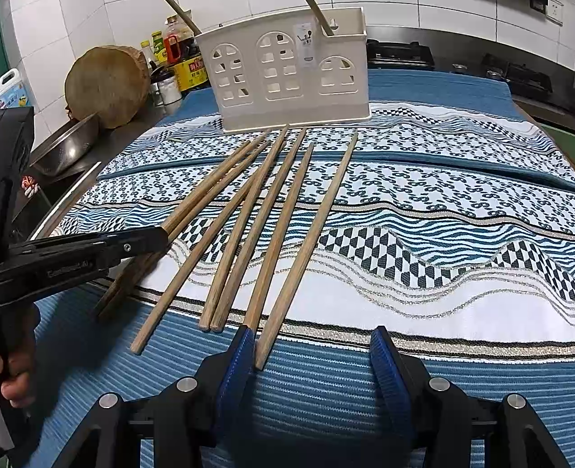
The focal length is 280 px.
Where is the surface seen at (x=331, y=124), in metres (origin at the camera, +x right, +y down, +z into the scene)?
(0.050, -0.131, 0.308)

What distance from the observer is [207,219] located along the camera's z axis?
22.4 cm

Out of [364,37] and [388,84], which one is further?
[388,84]

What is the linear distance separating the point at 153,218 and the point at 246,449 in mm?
215

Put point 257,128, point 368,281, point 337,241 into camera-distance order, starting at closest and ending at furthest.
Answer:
point 368,281 < point 337,241 < point 257,128

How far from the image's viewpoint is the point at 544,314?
4.11 inches

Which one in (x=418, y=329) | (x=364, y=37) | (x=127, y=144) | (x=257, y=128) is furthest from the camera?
(x=127, y=144)

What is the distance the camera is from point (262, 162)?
258mm

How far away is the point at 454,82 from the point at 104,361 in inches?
23.07

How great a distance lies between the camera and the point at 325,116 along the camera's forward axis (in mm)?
307

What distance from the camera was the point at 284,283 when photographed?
15.8 centimetres

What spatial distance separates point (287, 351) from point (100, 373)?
0.13 metres

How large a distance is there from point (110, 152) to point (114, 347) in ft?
1.86

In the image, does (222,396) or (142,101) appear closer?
(222,396)

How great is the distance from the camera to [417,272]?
0.15 meters

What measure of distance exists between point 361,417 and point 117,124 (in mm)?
981

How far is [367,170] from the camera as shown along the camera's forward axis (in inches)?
8.92

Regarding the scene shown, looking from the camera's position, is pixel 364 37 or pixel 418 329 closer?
pixel 418 329

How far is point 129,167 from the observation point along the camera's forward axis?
35.3cm

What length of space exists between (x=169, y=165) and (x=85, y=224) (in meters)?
0.13

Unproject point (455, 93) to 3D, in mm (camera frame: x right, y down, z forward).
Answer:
(259, -233, 343)

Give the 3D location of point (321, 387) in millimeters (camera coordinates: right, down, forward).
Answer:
(15, 71, 115)

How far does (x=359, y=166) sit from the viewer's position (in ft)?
0.77
